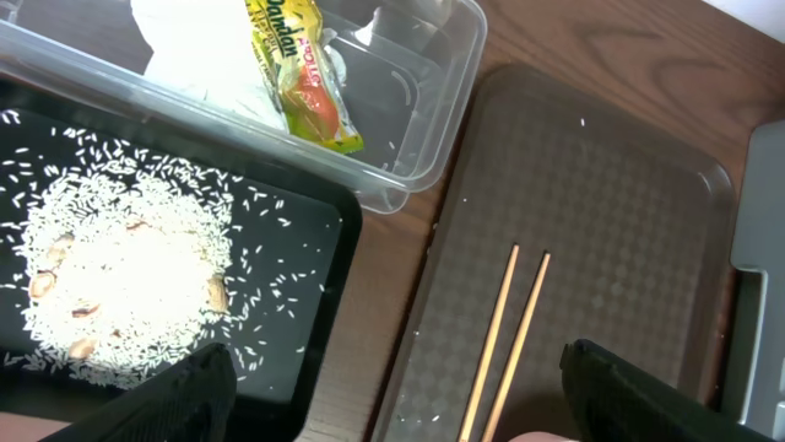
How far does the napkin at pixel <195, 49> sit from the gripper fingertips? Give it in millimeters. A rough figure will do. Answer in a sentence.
The gap from the gripper tips to the napkin at pixel <195, 49> is around 269 mm.

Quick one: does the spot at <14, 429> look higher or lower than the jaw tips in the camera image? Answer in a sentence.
The spot at <14, 429> is lower in the camera image.

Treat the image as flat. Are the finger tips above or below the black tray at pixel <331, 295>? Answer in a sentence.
In the image, the finger tips are below the black tray at pixel <331, 295>.

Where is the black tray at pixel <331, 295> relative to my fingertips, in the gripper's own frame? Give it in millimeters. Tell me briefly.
Shift 49 mm left, 116 mm down and 184 mm forward.

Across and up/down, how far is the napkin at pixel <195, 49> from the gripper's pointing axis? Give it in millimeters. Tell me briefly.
The gripper should go 137 mm left and 59 mm up.

